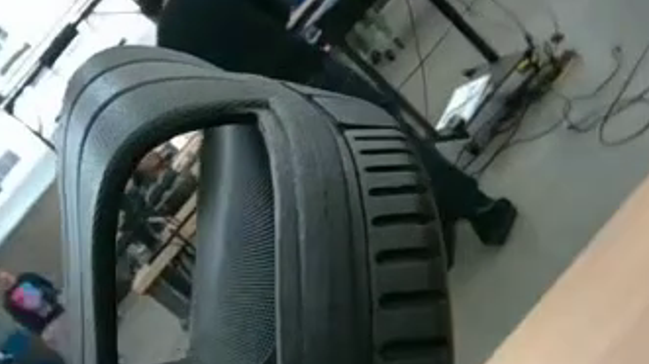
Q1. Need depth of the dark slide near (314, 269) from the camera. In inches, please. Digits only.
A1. 3.1

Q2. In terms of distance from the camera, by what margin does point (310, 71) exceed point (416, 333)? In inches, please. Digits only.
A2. 88.5

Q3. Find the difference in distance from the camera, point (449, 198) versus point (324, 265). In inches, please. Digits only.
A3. 93.3

